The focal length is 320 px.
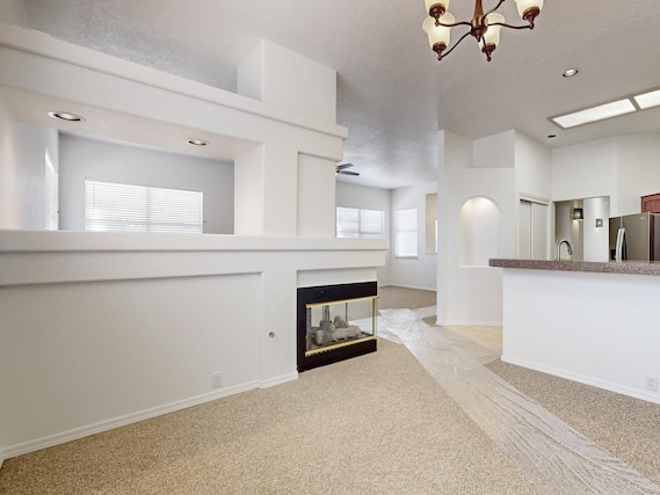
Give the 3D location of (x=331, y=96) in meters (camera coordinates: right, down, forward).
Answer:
(0.01, -1.61, 3.44)

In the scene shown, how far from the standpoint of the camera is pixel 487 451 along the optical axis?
1919 millimetres

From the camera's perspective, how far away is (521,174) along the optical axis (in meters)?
5.19

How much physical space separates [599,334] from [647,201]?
3.88 m

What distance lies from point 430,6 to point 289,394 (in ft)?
9.61

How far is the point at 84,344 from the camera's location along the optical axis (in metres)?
2.15

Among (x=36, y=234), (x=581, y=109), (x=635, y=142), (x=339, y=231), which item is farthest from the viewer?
(x=339, y=231)

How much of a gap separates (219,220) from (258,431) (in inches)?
206

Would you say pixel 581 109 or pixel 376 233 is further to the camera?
pixel 376 233

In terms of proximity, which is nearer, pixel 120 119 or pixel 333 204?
pixel 120 119

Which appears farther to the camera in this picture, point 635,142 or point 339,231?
point 339,231

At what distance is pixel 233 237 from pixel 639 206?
646 cm

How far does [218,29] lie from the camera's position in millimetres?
2854

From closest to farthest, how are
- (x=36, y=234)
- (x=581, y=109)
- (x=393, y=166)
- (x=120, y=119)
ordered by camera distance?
(x=36, y=234) → (x=120, y=119) → (x=581, y=109) → (x=393, y=166)

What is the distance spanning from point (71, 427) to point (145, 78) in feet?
7.92

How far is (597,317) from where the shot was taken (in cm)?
284

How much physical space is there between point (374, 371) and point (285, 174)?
2.11 meters

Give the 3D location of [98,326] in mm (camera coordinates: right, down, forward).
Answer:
(-1562, 530, 2199)

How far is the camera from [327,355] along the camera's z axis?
11.1ft

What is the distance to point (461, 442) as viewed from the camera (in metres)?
2.02

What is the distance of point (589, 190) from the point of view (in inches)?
216

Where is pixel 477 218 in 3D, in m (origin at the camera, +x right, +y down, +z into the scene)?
(2.52, -0.50, 5.45)

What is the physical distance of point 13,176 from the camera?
232cm
